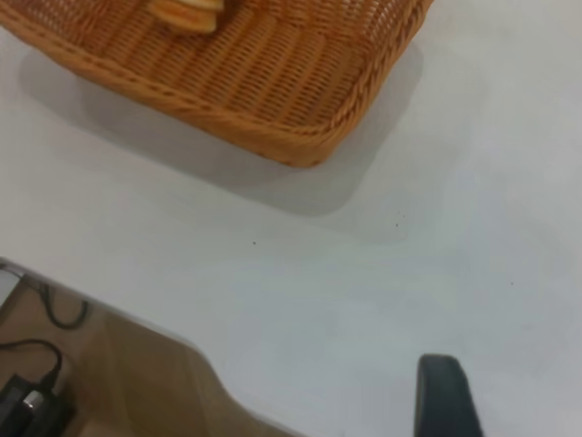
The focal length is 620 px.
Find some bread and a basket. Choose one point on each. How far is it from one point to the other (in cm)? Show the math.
Bread: at (189, 11), depth: about 48.2 cm
Basket: at (275, 77), depth: about 50.2 cm
Difference in the image plane: about 7.9 cm
Depth difference = 50.2 - 48.2 = 2.0 cm
Straight-line distance = sqrt(difference in the image plane^2 + depth difference^2) = sqrt(7.9^2 + 2.0^2) = 8.1 cm
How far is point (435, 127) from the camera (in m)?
0.497
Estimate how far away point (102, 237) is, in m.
0.449
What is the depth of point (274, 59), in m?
0.511
